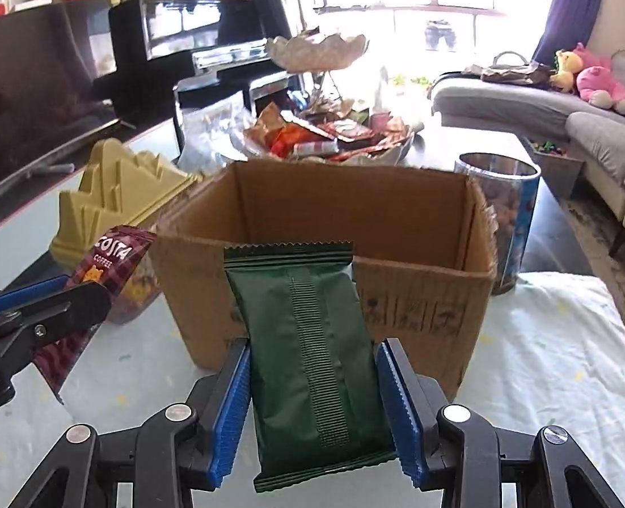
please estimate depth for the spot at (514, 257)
Approximately 33.5 cm.

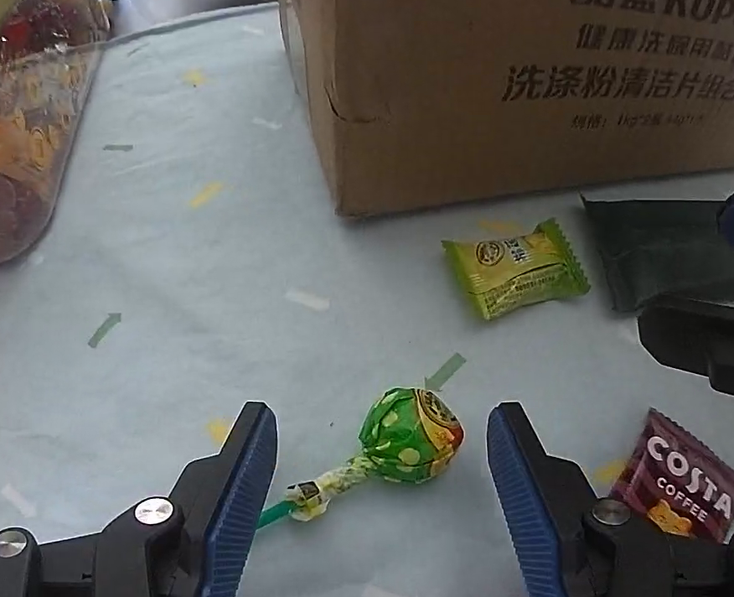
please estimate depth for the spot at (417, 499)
Approximately 13.0 cm.

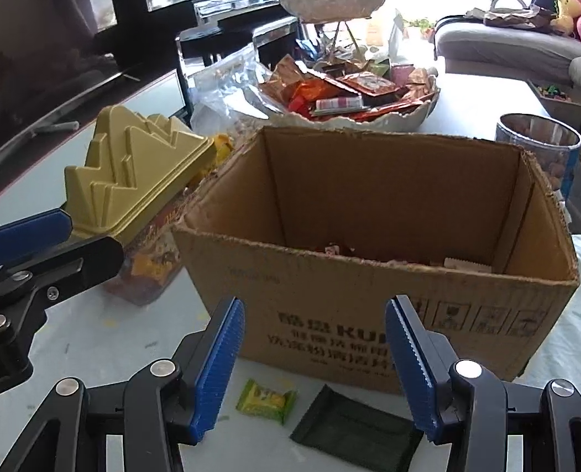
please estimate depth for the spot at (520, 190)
Approximately 22.3 cm.

